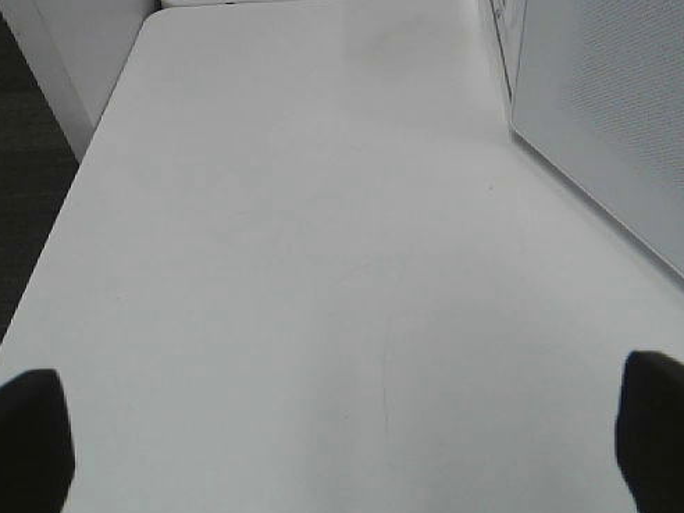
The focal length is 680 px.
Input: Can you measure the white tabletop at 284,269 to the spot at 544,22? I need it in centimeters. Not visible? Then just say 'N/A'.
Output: 23.8
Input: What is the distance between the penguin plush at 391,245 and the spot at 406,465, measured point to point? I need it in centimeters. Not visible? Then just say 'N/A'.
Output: N/A
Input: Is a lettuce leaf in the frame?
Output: no
